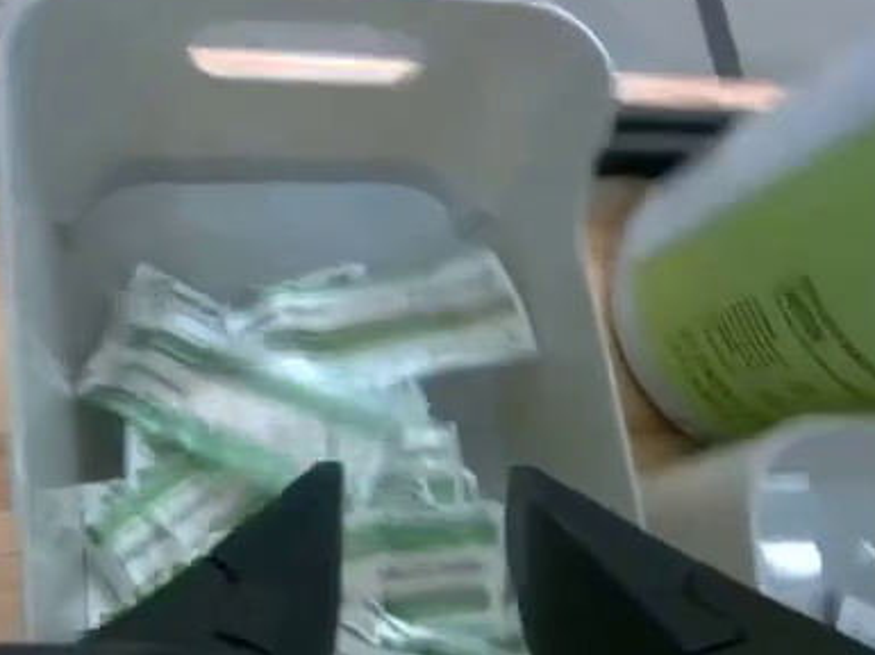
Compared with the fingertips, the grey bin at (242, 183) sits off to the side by 0.046 meters left.
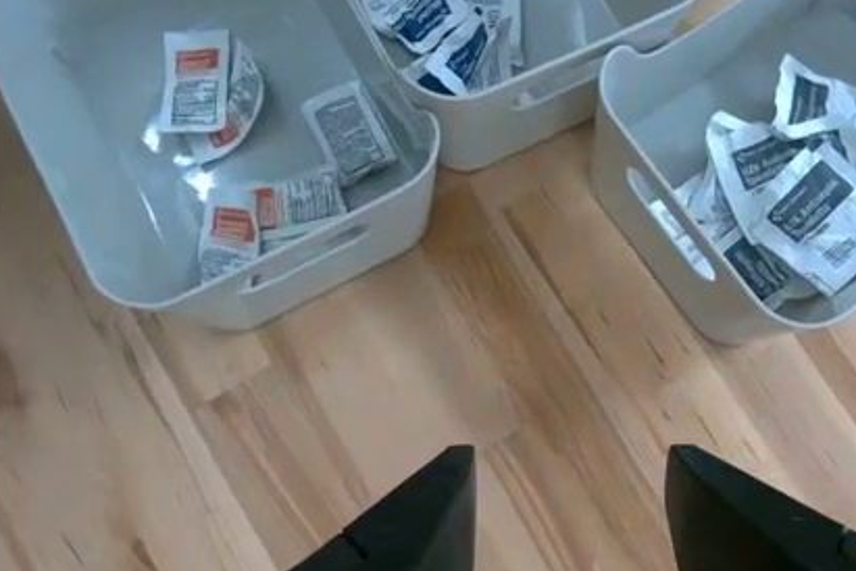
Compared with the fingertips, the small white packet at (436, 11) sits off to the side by 0.051 meters left.
